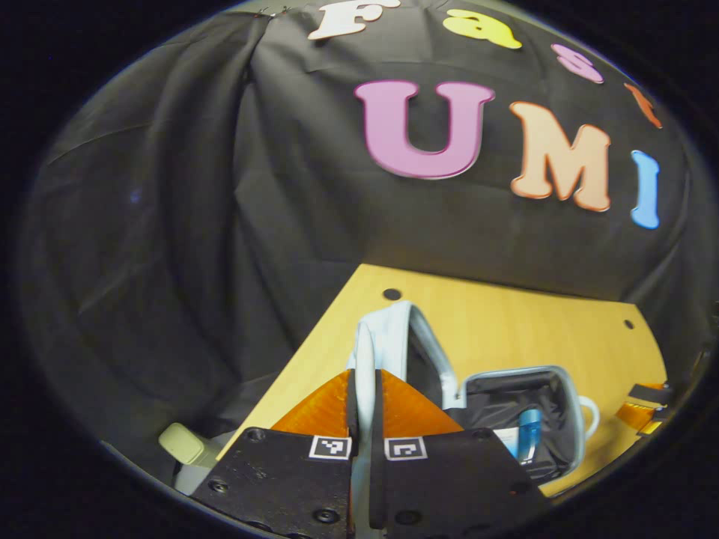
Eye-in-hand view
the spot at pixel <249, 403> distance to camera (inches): 28.2
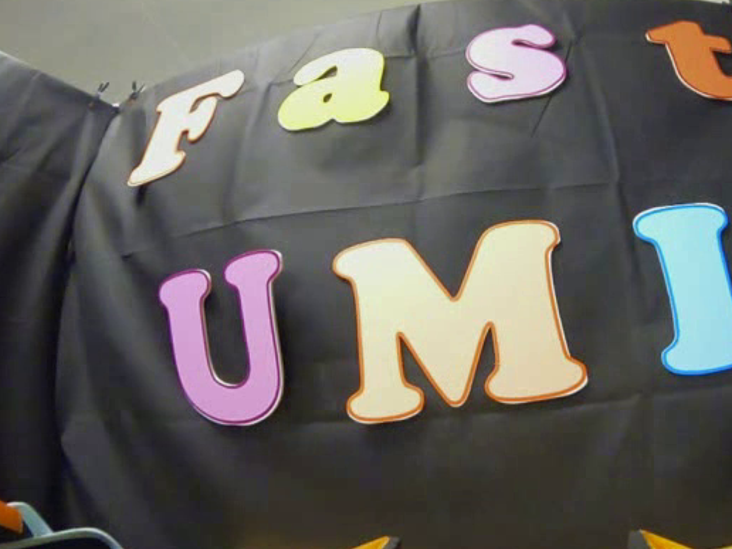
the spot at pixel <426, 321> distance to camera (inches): 25.7
